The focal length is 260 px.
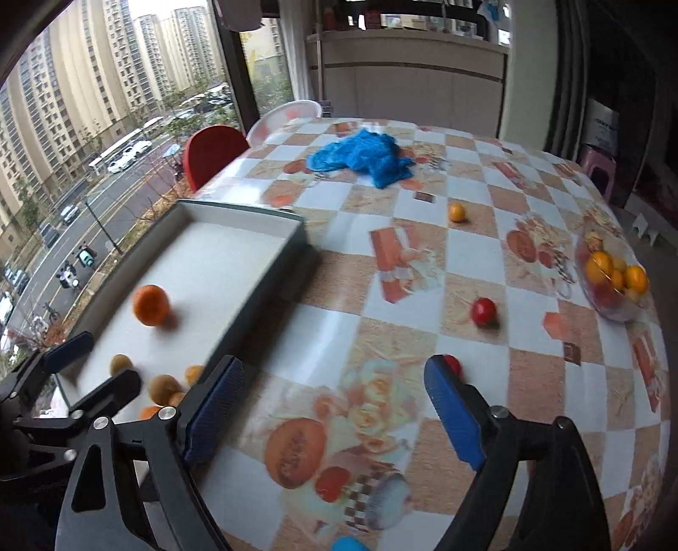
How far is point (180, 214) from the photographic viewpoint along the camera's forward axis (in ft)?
1.015

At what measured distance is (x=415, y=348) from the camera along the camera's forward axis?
18.5cm

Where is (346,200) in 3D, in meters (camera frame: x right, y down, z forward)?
(0.018, -0.111, 0.309)

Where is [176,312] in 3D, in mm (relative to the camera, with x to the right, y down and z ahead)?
(-154, 22, 225)

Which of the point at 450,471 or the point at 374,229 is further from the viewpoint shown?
the point at 374,229

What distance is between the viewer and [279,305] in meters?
0.223

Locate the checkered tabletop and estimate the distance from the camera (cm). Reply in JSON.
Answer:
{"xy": [424, 339], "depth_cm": 18.8}

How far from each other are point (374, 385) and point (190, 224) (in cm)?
31.0

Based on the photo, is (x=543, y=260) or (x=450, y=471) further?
(x=543, y=260)

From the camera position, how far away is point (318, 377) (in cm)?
18.0

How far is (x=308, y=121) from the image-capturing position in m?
0.537

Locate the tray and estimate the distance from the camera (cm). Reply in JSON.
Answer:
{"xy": [237, 250], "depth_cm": 26.9}

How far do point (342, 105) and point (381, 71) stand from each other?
34.3 centimetres

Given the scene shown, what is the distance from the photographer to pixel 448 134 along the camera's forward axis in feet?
1.423

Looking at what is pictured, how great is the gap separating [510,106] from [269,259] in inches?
58.56

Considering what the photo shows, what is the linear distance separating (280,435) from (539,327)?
228 millimetres

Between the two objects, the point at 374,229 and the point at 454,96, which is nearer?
the point at 374,229

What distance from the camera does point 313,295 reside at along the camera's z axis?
225 millimetres

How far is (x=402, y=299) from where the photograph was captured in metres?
0.212
